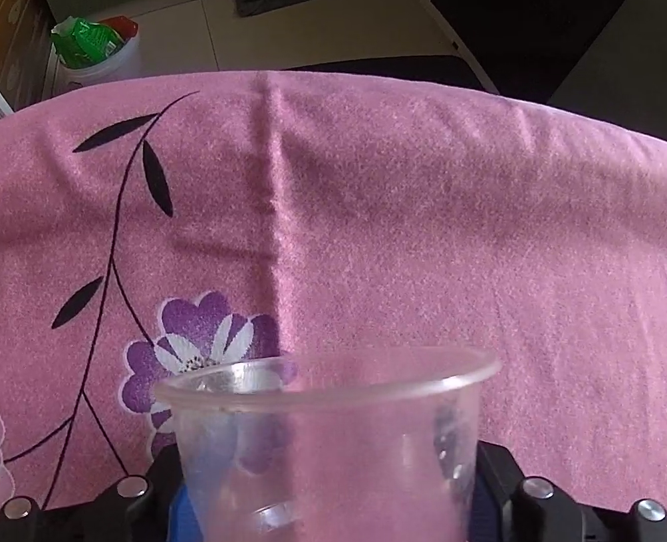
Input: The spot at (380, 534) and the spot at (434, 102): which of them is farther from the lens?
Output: The spot at (434, 102).
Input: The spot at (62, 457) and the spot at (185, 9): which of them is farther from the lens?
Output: The spot at (185, 9).
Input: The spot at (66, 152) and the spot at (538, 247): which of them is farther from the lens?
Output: The spot at (538, 247).
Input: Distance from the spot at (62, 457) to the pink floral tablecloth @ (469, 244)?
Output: 0.179m.
